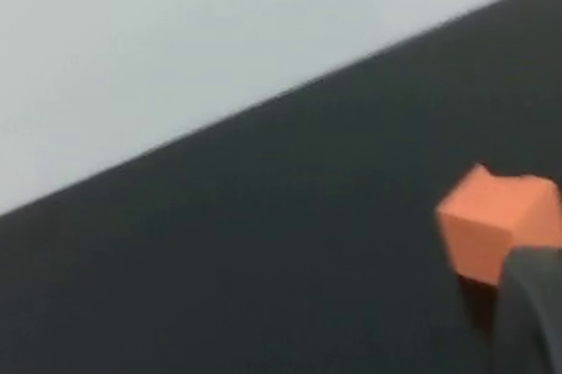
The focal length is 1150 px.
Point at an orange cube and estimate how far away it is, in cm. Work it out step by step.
Pixel: (505, 221)
Edge pixels: (446, 246), (557, 189)
Span in the image = √((557 - 446)² + (246 - 189)²) = 125 px
True span ≈ 5.8 cm
Distance = focal length · true span / span in the image = 1150 · 5.8 / 125 = 53.4 cm
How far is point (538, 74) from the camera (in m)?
0.697
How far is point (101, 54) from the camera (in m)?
0.759
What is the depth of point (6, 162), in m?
0.772
